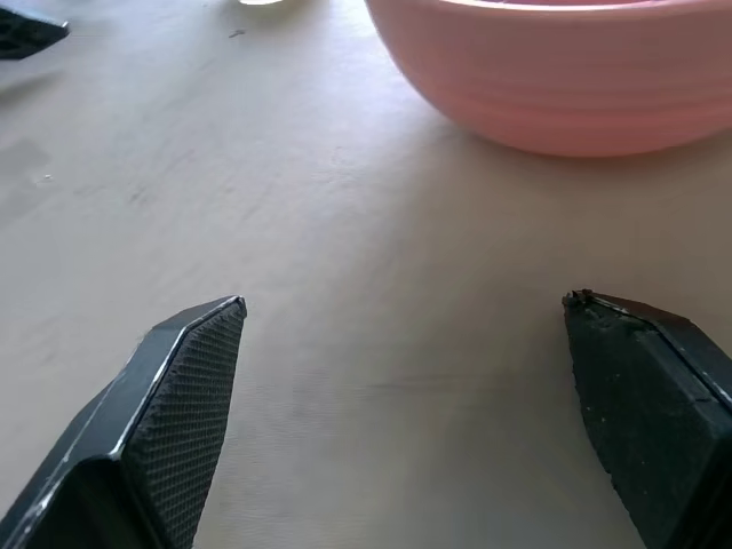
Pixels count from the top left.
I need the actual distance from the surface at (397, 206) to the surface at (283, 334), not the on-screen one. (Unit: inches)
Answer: Approximately 1.9in.
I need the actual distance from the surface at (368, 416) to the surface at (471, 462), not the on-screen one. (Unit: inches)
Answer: Approximately 0.9in.
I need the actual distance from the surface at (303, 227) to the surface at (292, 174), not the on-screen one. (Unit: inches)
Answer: Approximately 1.0in.
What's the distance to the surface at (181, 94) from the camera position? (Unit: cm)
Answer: The surface at (181, 94) sits about 20.0cm away.
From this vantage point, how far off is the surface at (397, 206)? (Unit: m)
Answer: The depth is 0.132m.
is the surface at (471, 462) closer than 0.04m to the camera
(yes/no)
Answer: No
